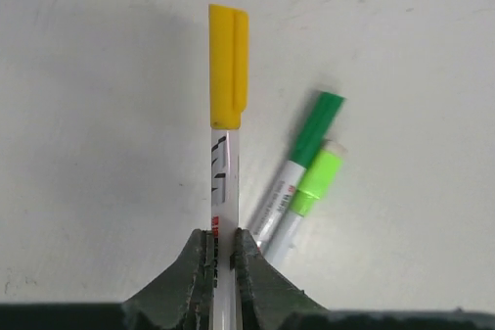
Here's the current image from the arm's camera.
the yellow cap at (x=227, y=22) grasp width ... 0.5 in
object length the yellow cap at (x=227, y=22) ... 1.5 in
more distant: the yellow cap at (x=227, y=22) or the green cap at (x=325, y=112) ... The green cap
